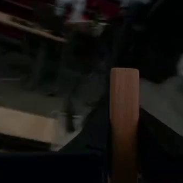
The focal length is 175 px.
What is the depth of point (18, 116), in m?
0.403
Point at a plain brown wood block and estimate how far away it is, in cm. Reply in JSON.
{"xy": [123, 112], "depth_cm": 8.6}
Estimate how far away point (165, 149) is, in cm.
6.1
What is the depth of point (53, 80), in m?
2.600
